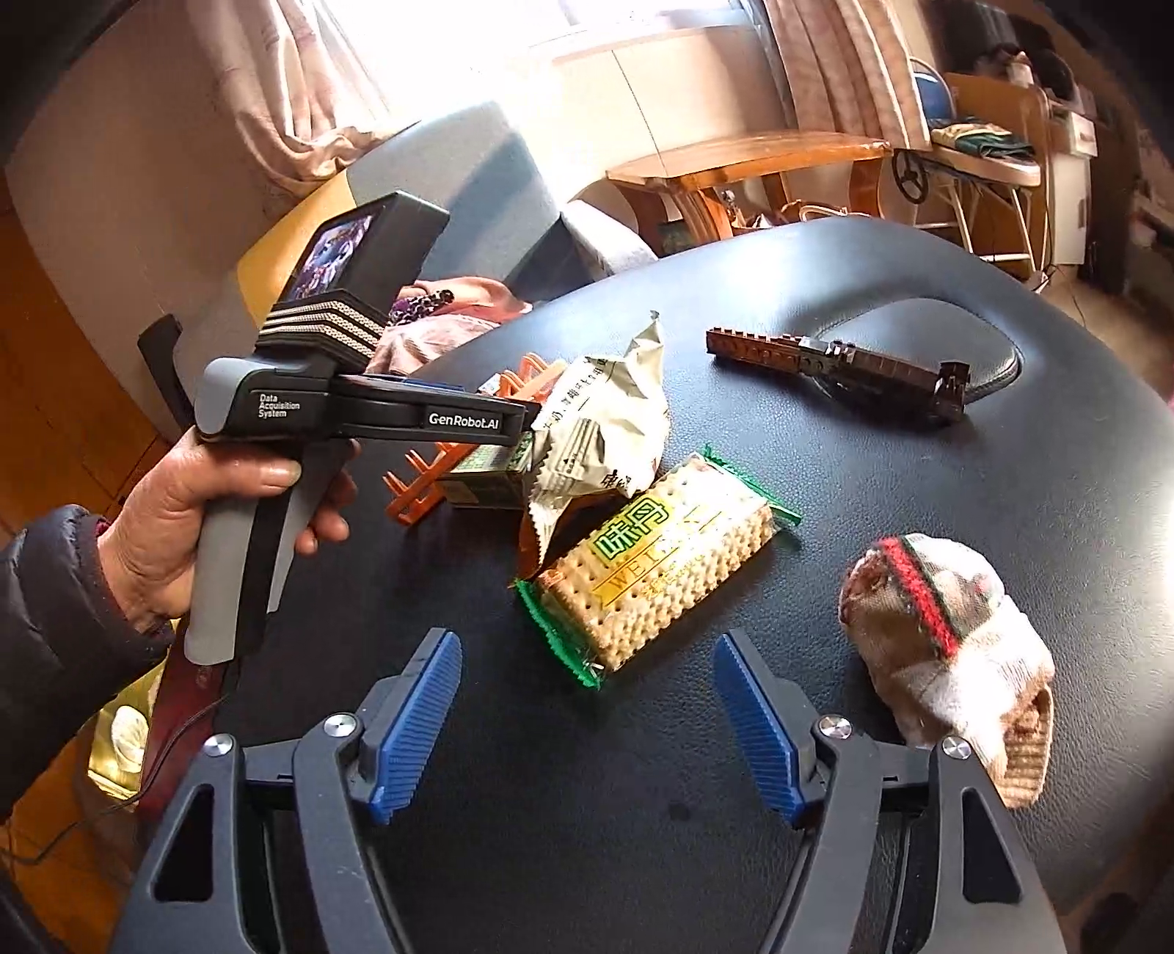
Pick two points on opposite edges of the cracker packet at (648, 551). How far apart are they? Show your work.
True size: about 4.9 cm
Edge pixels: (616, 513), (694, 606)
Size in pixels = sqrt((694 - 616)^2 + (606 - 513)^2) = 121 px
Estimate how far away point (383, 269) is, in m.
0.137
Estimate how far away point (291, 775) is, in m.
0.061
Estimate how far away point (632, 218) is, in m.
1.036
